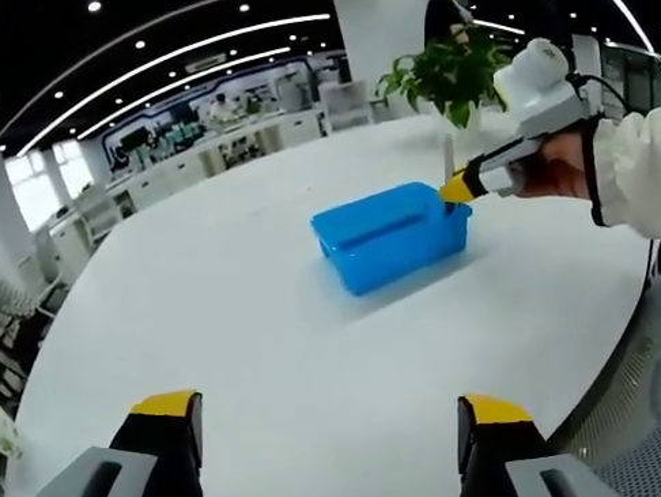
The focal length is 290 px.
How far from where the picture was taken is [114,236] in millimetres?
773

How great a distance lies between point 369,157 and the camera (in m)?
0.726

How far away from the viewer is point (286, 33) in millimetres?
4483

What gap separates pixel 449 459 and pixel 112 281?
649mm

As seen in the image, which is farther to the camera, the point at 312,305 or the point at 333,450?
the point at 312,305

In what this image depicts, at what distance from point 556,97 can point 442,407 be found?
249mm

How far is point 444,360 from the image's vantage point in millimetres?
208

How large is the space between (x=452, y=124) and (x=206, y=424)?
0.787m

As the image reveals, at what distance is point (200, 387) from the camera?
0.233 m

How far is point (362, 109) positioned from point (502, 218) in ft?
8.980

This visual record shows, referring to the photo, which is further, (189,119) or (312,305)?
(189,119)

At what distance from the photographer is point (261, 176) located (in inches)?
31.86

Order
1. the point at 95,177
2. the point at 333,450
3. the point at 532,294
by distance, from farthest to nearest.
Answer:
the point at 95,177
the point at 532,294
the point at 333,450

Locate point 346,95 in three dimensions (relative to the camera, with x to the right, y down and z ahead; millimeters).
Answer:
(155, -1545, 2617)

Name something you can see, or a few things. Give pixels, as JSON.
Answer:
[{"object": "container", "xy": [393, 233]}]

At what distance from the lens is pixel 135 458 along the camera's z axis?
1.97 inches

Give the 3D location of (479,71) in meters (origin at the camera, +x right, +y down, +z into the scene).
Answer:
(0.346, -0.418, 0.514)

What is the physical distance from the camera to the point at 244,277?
380mm
